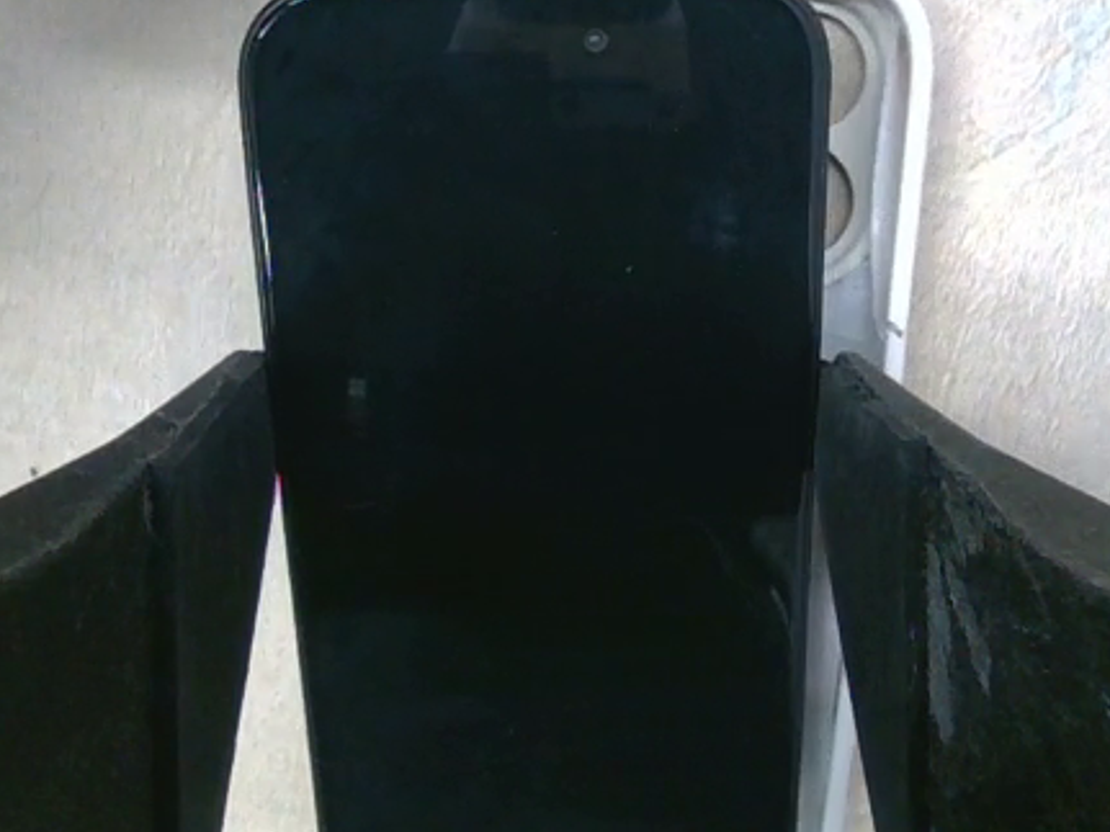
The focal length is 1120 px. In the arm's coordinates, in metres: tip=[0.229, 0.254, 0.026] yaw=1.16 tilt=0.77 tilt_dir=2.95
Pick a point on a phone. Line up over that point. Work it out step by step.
Phone: pixel (536, 148)
Going straight down, the gripper lands at: (549, 377)
Offset right in the picture ≈ 0.000 m
Offset up in the picture ≈ 0.030 m
Picture right, in the arm's axes = (cos(yaw), sin(yaw)) = (cos(1.16), sin(1.16)) = (0.399, 0.917)
Picture up, in the arm's axes = (-sin(yaw), cos(yaw)) = (-0.917, 0.399)
Move = offset right × picture right + offset up × picture up = 0.000 × (0.399, 0.917) + 0.030 × (-0.917, 0.399) = (-0.028, 0.012) m
New position = tip + move = (0.229, 0.254) + (-0.028, 0.012) = (0.201, 0.266) m
Distance to move = √((-0.028)² + 0.012²) = 0.030 m
Already lined up (within 0.02 m)? 0.030 ≥ 0.02, so no
